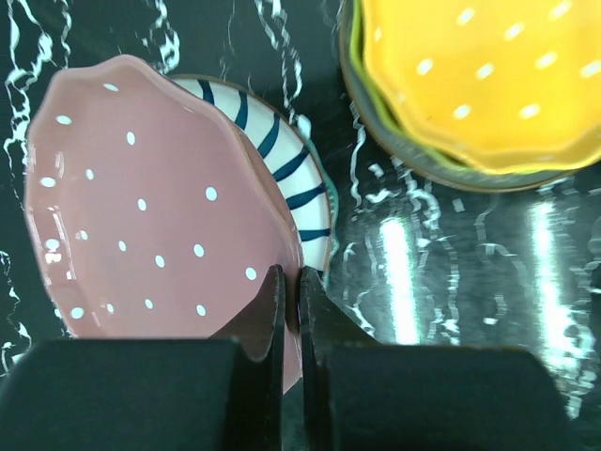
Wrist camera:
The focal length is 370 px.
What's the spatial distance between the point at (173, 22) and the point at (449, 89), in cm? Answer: approximately 21.9 cm
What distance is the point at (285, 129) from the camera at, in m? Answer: approximately 0.242 m
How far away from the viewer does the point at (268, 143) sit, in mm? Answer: approximately 247 mm
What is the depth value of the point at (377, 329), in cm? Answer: approximately 8.4 cm
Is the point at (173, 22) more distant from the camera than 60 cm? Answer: nope
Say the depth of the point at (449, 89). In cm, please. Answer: approximately 23.1 cm
